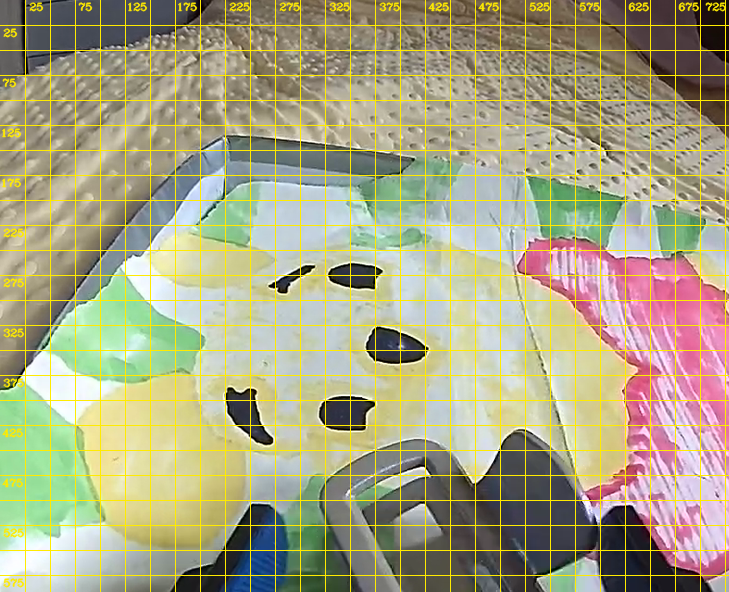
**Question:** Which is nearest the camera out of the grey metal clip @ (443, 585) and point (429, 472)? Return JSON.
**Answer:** {"answer": "grey metal clip @ (443, 585)"}

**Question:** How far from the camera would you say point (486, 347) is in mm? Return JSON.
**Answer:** {"answer_mm": 224}

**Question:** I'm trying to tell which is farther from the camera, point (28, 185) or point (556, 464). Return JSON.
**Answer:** {"answer": "point (28, 185)"}

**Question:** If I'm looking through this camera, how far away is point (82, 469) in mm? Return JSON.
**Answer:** {"answer_mm": 139}

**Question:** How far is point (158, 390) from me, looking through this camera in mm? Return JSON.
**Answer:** {"answer_mm": 175}

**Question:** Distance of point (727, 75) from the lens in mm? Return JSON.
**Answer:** {"answer_mm": 1184}

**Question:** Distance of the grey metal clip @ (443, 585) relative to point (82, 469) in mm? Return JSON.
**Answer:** {"answer_mm": 101}

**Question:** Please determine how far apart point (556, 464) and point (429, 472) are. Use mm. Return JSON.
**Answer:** {"answer_mm": 32}

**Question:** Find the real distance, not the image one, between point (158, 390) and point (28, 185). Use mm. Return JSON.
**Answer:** {"answer_mm": 172}

